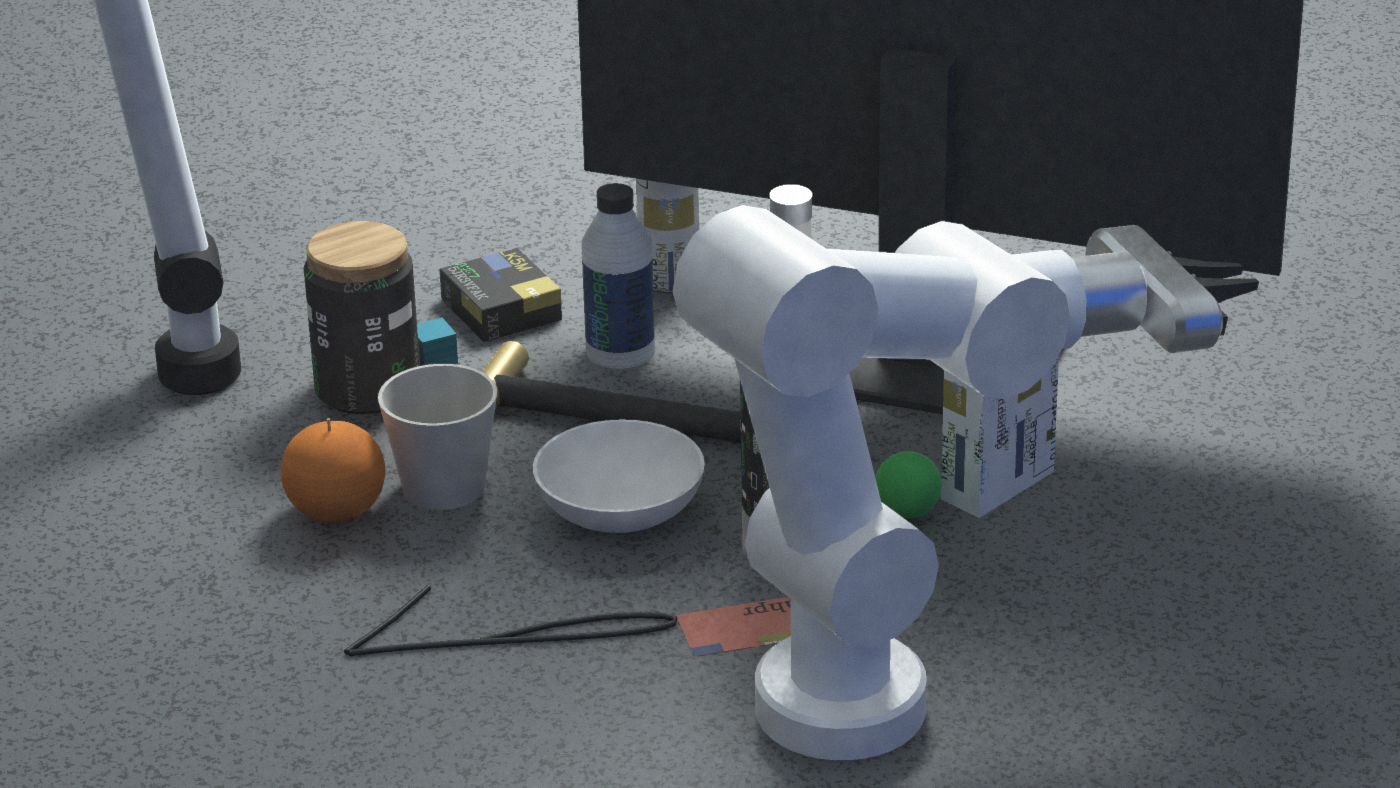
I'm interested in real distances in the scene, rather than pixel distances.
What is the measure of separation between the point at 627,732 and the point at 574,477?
0.319 meters

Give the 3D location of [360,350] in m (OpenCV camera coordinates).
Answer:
(-0.271, -0.035, 2.681)

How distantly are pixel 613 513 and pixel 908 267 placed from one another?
39.4cm

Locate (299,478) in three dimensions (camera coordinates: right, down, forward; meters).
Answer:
(-0.304, 0.064, 2.545)

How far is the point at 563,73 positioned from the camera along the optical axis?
325.4 cm

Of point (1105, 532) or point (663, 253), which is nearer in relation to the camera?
point (1105, 532)

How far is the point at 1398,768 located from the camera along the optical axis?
2298 mm

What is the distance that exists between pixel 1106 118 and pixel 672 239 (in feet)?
1.390

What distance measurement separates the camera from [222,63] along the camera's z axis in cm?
328.7

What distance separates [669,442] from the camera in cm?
261.7

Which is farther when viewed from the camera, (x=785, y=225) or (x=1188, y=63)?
(x=1188, y=63)

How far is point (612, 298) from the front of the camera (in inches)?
107.86

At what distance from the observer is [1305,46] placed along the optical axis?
10.747ft

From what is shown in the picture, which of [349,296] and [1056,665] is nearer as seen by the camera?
[1056,665]

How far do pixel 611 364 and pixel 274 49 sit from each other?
2.346 feet

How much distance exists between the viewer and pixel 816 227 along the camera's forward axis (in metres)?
2.977

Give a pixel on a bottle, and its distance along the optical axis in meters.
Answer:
(618, 282), 2.732 meters

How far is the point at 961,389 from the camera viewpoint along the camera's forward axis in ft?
8.296

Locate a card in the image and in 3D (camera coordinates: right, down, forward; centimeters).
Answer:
[737,626], at (2.7, 17.0, 245.4)
